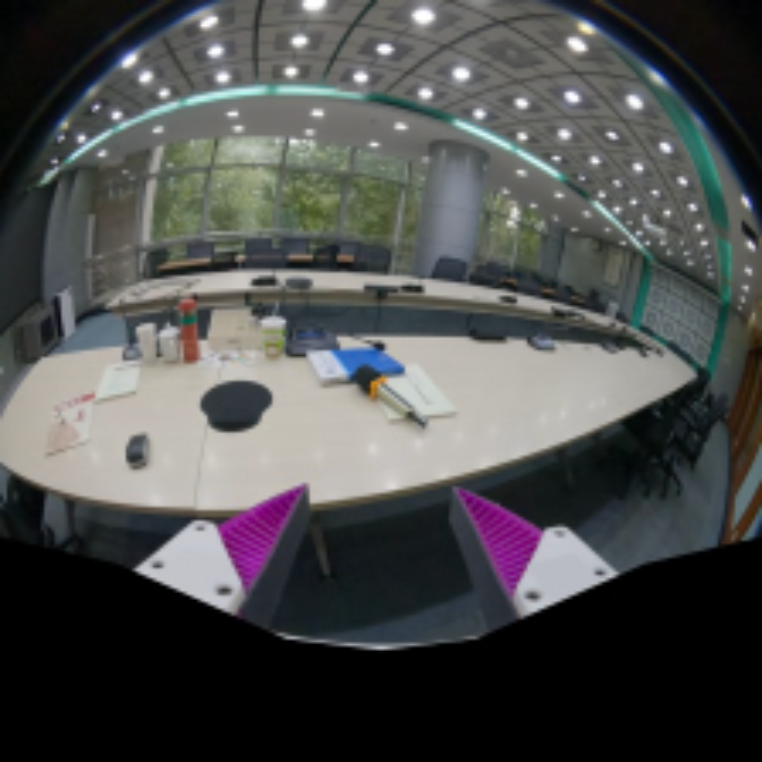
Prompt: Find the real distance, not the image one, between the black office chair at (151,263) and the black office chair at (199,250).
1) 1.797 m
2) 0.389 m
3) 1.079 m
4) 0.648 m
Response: 3

